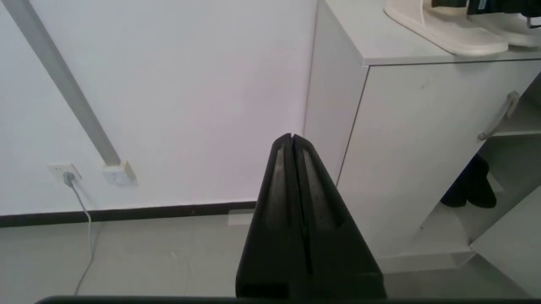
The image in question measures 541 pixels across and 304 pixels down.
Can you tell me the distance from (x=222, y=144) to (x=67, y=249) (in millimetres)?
697

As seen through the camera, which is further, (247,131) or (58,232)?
(58,232)

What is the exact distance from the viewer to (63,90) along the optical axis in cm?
62.6

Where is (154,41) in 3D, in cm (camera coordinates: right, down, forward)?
(-24.2, -23.7, 58.3)

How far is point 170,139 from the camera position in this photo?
0.77 m

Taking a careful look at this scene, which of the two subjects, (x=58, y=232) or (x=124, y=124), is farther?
(x=58, y=232)

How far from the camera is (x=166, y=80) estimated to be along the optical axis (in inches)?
25.46

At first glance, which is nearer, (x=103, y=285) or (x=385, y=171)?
(x=385, y=171)

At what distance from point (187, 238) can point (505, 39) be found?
3.199ft

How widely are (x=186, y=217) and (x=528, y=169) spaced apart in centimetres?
102.1

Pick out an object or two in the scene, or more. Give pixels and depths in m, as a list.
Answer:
- cabinet (406, 152): 0.456 m

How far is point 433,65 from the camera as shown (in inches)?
13.28

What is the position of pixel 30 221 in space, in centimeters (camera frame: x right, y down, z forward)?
(-87.3, 24.7, 100.9)

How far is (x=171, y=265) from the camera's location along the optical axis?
0.93 m

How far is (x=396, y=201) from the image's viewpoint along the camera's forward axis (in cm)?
57.4

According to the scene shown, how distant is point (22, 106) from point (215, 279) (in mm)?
711

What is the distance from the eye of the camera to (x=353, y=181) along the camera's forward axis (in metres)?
0.50

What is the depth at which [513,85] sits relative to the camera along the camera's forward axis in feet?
1.25
